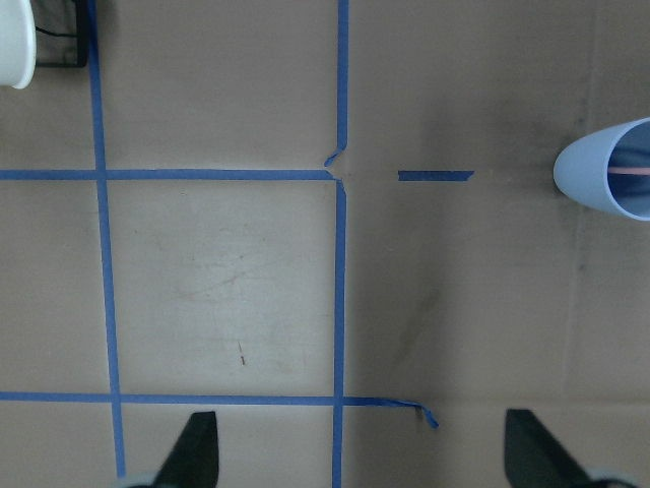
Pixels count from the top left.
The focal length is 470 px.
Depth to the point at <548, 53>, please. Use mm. The camera is 444 mm from the point at <548, 53>.
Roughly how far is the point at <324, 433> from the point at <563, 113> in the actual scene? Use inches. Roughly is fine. The distance is about 16 in.
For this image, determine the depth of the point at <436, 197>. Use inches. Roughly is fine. 18 in, roughly.
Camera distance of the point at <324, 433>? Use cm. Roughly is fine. It's 51 cm away.
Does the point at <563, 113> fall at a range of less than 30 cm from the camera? No
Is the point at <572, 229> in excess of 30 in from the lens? No
